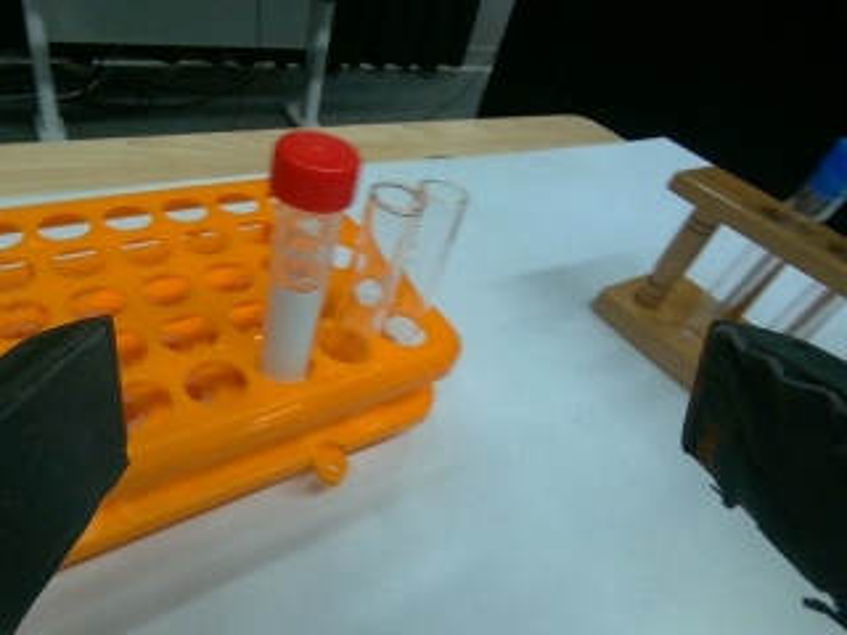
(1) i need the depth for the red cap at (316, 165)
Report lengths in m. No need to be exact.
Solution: around 0.13 m
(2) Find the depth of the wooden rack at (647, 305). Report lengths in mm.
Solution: around 301 mm
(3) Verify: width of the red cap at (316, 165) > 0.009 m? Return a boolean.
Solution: true
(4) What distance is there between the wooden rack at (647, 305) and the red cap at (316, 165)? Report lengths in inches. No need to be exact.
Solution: around 9 in
